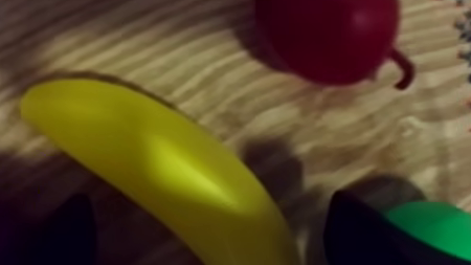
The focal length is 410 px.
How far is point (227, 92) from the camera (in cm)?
15.3
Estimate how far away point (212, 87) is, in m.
0.152
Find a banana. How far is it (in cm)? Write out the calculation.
Pixel: (167, 176)
Edge pixels: (150, 213), (218, 142)
Size in pixels = sqrt((218 - 150)**2 + (213 - 142)**2) = 98 px
Real size ~ 3.1 cm
Depth = focal length * real size / size in pixels = 410 * 3.1 / 98 = 13.0 cm
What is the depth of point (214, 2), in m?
0.144
